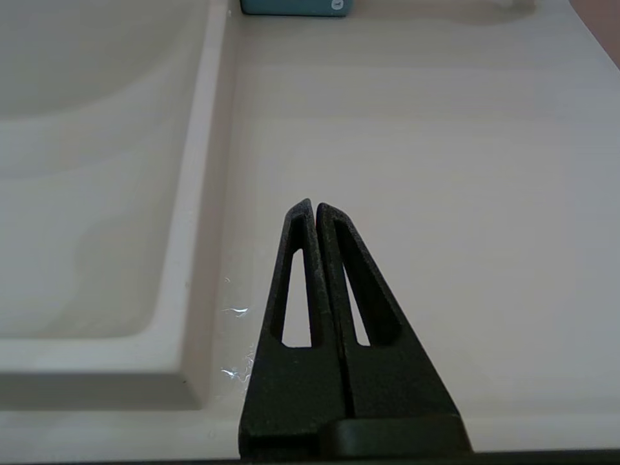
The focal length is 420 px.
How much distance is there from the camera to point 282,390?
0.073 meters

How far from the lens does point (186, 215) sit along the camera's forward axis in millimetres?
240

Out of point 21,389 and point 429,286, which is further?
point 429,286

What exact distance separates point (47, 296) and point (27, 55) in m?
0.239

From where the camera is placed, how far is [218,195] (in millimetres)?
293

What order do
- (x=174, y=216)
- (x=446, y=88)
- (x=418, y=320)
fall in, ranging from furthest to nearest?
(x=446, y=88), (x=418, y=320), (x=174, y=216)

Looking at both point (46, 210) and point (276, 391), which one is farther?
point (46, 210)

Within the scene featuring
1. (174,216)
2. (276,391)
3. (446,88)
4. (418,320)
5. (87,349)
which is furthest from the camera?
(446,88)

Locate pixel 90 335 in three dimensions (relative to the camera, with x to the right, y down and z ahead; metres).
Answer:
(-0.152, 0.071, 0.278)

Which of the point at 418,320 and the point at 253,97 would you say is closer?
the point at 418,320

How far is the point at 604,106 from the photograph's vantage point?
38.9 centimetres

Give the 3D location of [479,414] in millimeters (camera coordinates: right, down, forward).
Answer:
(96, 104, 240)

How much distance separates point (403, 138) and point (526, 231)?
0.396ft

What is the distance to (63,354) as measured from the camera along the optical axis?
0.184 meters

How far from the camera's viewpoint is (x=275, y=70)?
0.397 m

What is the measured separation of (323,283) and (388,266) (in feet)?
0.655

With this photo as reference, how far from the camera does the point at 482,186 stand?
1.093 ft

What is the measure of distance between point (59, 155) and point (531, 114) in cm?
44.1

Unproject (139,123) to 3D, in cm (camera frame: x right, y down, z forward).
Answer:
(-16.0, -10.3, 38.1)

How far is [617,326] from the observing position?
27.5 centimetres

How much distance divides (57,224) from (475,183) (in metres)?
0.345

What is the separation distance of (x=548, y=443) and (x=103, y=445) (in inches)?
9.56

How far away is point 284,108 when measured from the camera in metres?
0.369
